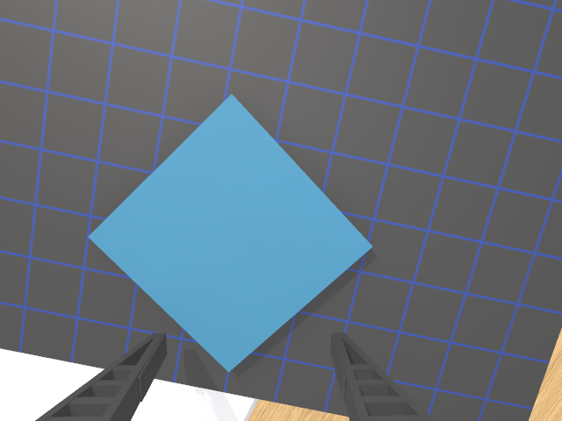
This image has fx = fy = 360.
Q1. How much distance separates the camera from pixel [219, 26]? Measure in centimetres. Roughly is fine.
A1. 12cm

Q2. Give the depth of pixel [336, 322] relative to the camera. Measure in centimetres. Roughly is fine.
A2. 14cm

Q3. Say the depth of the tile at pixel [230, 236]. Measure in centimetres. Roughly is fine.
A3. 13cm

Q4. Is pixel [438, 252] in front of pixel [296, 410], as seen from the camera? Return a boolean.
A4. true

